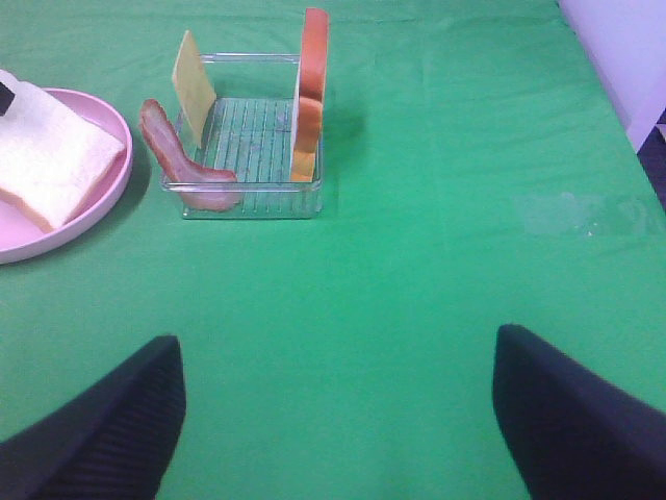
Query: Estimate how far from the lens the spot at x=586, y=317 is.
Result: 40 centimetres
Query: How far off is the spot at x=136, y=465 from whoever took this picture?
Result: 9 centimetres
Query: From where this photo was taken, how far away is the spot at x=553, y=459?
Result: 9 centimetres
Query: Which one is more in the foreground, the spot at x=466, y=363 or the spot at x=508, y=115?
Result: the spot at x=466, y=363
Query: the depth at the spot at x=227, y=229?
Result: 45 centimetres
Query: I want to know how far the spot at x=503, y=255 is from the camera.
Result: 44 centimetres
